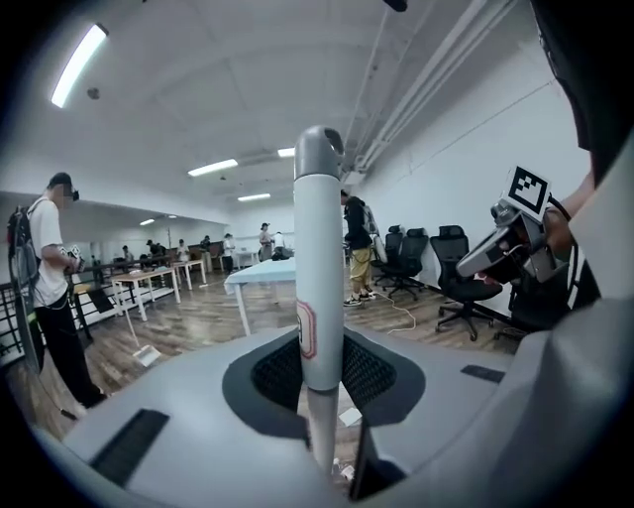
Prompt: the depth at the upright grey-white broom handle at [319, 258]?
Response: 0.07 m

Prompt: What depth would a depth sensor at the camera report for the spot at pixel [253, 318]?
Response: 1.88 m

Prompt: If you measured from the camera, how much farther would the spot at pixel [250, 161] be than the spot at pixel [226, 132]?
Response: 1.20 m

